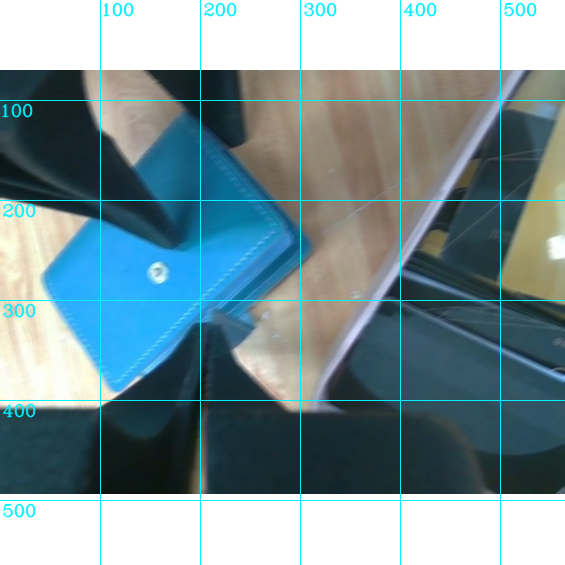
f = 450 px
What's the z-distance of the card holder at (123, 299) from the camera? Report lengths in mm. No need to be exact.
182
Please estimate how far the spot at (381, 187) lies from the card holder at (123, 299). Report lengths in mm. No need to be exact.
116
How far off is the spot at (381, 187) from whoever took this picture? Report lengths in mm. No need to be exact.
186
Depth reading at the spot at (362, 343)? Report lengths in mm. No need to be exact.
173
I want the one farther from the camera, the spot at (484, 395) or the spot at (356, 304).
spot at (356, 304)
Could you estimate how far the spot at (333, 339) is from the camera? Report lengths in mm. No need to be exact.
199
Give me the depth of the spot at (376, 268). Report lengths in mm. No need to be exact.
191
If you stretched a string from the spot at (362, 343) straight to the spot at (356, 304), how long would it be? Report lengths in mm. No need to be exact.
26
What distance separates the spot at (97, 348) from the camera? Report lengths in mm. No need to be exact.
187
